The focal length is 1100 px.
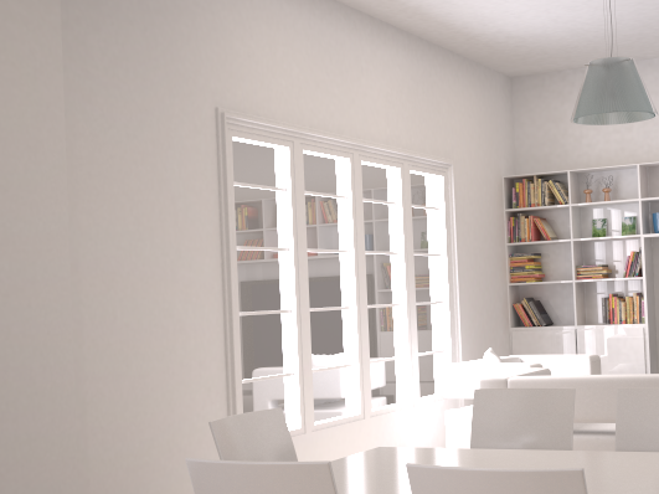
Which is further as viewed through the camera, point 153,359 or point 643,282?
point 643,282

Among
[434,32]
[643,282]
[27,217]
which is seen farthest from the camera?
[643,282]

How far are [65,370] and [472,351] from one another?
511 cm

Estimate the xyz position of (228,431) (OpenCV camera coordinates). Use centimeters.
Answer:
(-38, 70, 423)

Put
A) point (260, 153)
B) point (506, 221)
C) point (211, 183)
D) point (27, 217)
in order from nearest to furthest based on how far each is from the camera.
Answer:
point (27, 217) < point (211, 183) < point (260, 153) < point (506, 221)

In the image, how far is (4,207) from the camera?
195 inches

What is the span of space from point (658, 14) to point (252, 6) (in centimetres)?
343

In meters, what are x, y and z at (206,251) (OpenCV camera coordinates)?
(-0.70, 0.03, 6.47)

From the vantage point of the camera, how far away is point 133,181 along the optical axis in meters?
5.96

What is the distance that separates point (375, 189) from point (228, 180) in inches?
76.4

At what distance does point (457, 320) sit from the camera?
9.38 meters

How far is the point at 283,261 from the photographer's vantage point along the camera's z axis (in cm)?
724

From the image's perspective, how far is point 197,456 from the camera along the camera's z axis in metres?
6.28

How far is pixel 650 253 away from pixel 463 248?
1838 millimetres

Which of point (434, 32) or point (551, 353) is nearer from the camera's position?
point (434, 32)

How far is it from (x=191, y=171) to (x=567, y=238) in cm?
512

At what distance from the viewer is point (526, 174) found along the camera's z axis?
10.4 metres

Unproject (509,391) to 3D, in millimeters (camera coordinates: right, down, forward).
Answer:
(802, 646, 4849)

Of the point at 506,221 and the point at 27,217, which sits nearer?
the point at 27,217

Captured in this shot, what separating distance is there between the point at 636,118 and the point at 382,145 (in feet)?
9.23

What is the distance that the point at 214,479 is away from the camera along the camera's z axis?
310cm

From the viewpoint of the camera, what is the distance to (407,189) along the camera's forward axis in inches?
345

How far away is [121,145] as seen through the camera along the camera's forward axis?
19.4 ft
